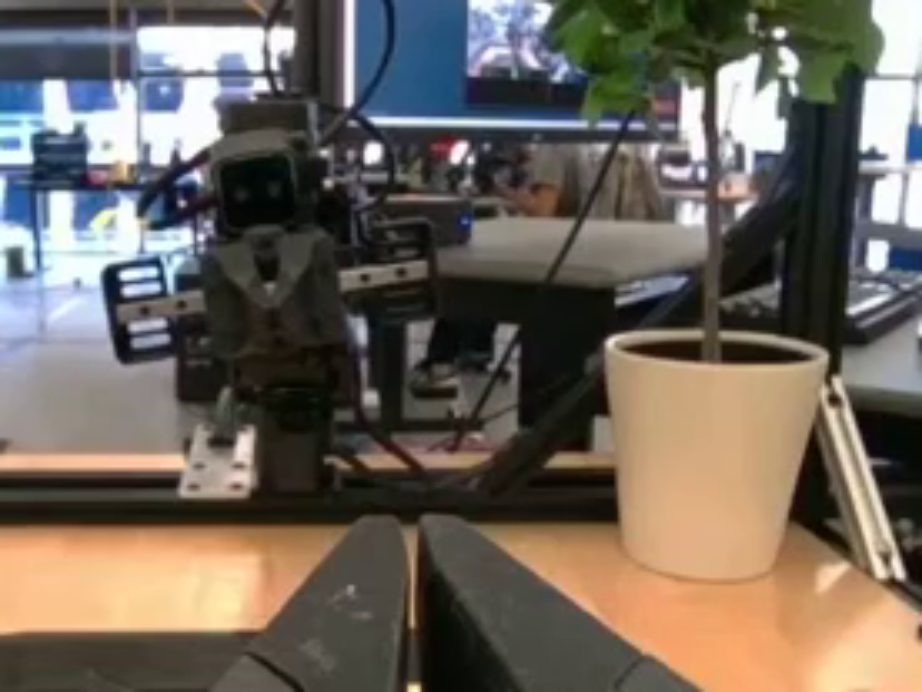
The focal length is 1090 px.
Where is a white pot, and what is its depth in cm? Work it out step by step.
Position in the image: (713, 419)
Edges: (616, 456), (803, 456)
Size in pixels = 803 - 616 = 187 px
Actual size ≈ 10.9 cm
Distance from the camera = focal length · actual size / size in pixels = 1090 · 10.9 / 187 = 63.5 cm
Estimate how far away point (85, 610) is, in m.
0.619
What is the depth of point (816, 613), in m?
0.620
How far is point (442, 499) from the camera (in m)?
0.768
